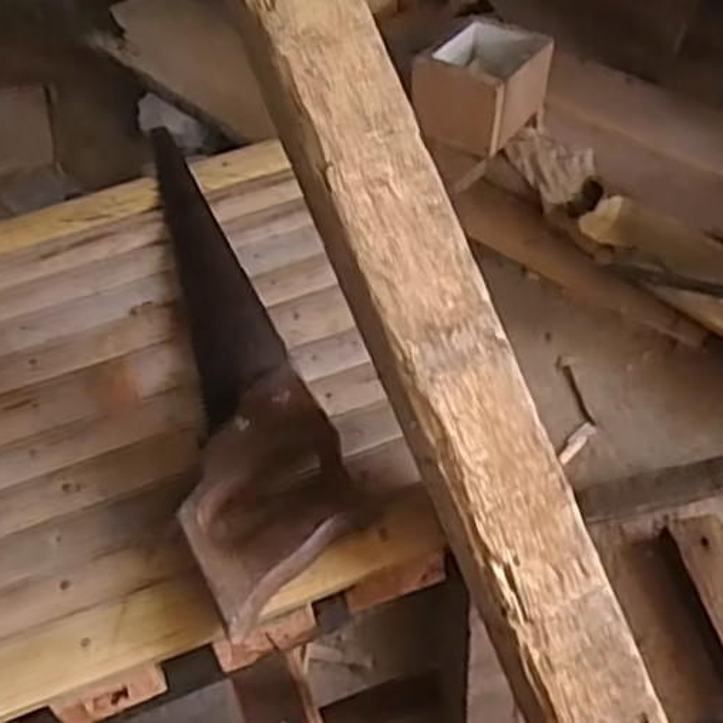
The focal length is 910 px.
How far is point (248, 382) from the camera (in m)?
0.55
